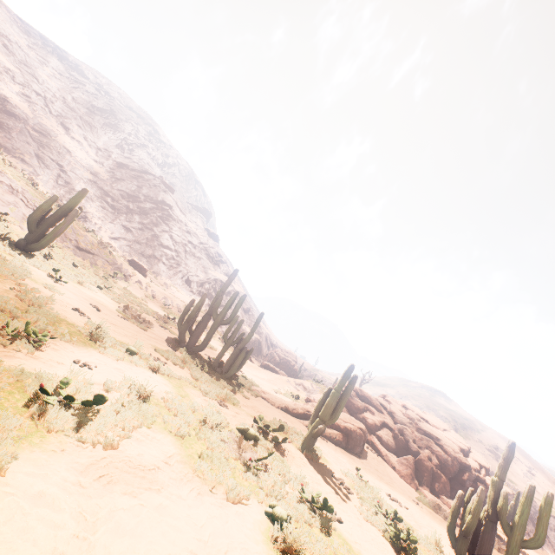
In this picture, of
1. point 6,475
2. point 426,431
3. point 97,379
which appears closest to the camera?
point 6,475

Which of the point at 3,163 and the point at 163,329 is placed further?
the point at 3,163

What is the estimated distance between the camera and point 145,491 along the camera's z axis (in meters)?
3.61

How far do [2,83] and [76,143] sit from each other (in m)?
11.4

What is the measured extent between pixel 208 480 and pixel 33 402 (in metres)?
2.92

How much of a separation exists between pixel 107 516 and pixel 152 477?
1001mm

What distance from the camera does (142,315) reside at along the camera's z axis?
18641 millimetres

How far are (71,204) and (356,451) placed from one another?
19898 millimetres

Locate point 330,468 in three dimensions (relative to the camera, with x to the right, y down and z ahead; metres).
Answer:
(1.92, 6.88, 9.98)

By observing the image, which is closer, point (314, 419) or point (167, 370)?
point (167, 370)

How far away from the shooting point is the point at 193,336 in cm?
1628

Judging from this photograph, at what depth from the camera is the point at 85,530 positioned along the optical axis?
2.68m

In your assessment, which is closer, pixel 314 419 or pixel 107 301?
pixel 314 419

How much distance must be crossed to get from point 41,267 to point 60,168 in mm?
37454

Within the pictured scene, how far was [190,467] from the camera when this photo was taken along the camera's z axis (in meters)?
4.75

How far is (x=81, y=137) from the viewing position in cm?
5441

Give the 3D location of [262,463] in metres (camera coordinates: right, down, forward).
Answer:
(-0.37, 4.52, 6.74)

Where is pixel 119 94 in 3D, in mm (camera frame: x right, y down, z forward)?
(-44092, -50857, 77312)

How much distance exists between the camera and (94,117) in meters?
61.8

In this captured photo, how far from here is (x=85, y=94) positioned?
64.7 meters

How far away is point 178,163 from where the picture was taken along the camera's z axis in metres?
79.7

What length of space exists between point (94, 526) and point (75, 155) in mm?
56846

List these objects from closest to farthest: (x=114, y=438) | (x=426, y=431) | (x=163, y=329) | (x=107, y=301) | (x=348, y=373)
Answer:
(x=114, y=438) → (x=348, y=373) → (x=107, y=301) → (x=163, y=329) → (x=426, y=431)
